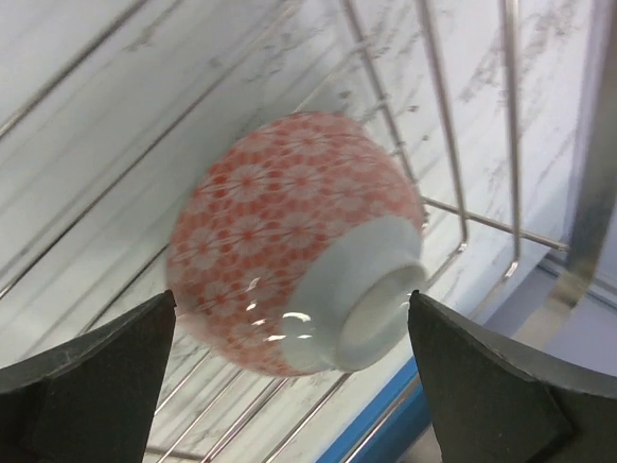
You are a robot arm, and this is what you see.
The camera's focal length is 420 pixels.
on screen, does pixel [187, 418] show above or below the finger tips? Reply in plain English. In the photo, pixel [187, 418] is below the finger tips.
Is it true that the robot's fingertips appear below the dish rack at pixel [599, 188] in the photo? Yes.
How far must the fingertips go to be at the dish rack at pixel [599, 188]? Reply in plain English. The distance separating the dish rack from the fingertips is 13 cm.
